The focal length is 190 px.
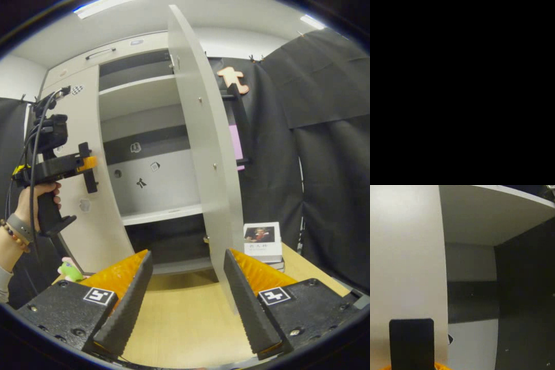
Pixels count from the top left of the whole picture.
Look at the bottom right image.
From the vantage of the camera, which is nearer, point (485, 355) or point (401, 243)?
point (401, 243)

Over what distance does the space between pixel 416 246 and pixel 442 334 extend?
0.086m

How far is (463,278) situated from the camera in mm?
502

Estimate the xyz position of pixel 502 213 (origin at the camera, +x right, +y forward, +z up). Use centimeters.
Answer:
(7.8, 31.0, 13.0)

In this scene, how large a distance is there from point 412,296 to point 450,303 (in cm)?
35.0

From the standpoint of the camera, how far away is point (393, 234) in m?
0.141

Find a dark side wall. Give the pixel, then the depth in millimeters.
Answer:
[538, 304], 372 millimeters

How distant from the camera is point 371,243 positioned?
0.132m

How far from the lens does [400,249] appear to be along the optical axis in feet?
0.462

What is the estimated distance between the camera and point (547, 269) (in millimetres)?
347

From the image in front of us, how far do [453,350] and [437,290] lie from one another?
39.6 centimetres

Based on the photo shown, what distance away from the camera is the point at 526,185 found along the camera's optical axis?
35.2cm

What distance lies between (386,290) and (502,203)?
0.241 meters

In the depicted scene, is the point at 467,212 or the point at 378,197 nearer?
the point at 378,197

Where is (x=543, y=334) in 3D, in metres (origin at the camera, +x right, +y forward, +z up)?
(0.182, 0.350, -0.133)

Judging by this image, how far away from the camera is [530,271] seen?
401 mm

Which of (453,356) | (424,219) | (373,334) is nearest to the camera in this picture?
(373,334)

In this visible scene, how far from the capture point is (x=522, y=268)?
428 mm

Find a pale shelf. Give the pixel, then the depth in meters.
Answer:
(493, 205), 0.280 meters
